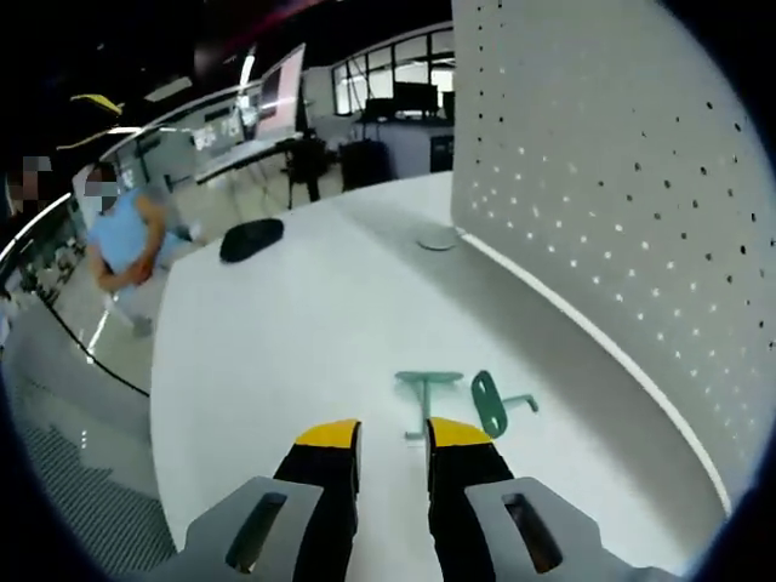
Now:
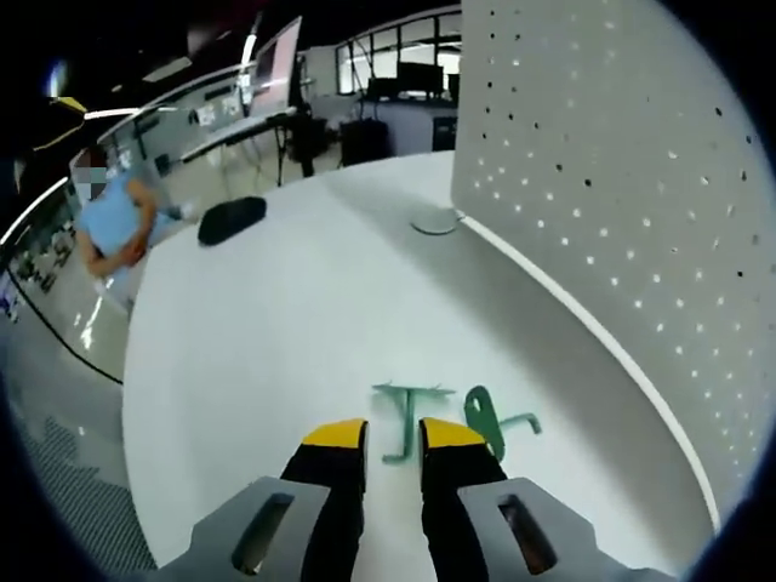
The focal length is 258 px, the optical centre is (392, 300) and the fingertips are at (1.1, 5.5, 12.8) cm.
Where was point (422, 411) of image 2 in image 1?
[436, 396]
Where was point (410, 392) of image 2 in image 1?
[426, 380]
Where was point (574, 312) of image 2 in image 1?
[572, 317]
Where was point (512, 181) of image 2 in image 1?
[505, 200]
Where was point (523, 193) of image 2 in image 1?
[515, 211]
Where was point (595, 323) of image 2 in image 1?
[593, 327]
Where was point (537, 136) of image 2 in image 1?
[528, 152]
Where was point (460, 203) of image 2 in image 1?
[459, 221]
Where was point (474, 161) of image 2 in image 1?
[470, 182]
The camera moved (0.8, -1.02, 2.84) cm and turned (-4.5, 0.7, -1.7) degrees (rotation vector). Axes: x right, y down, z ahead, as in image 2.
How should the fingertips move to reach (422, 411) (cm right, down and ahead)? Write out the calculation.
Match in image 1: (436, 396)
Lens distortion: small
With the camera's turn undone = (436, 396) rotated by (4.5, -0.7, 1.7) degrees = (429, 375)
Parallax in y = 375 - 411 = -36 px
Pixels from centre = 375 - 300 = 75 px
Depth = (focal length × move down - pixels from centre × move ahead) / parallax = (258 × (-1.02) - 75 × 2.84) / (-36) = (-263.16 - 213) / (-36) = -476.16 / (-36) = 13.2 cm
Right of the camera ≈ 1.6 cm
Down from the camera ≈ 6.1 cm
Offset = (right, down, depth) - fingertips = (1.6, 6.1, 13.2) - (1.1, 5.5, 12.8) = (0.5, 0.6, 0.4) cm
If I closed now, would that point be between the fingertips? yes
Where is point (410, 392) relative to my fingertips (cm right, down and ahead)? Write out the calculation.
Match in image 1: (426, 380)
Lens distortion: small
With the camera's turn undone = (426, 380) rotated by (4.5, -0.7, 1.7) degrees = (420, 359)
Parallax in y = 359 - 392 = -33 px
Pixels from centre = 359 - 300 = 59 px
Depth = (focal length × move down - pixels from centre × move ahead) / parallax = (258 × (-1.02) - 59 × 2.84) / (-33) = (-263.16 - 167.56) / (-33) = -430.72 / (-33) = 13.1 cm
Right of the camera ≈ 0.9 cm
Down from the camera ≈ 4.9 cm
Offset = (right, down, depth) - fingertips = (0.9, 4.9, 13.1) - (1.1, 5.5, 12.8) = (-0.2, -0.6, 0.3) cm
If I closed now, would that point be between the fingertips? yes
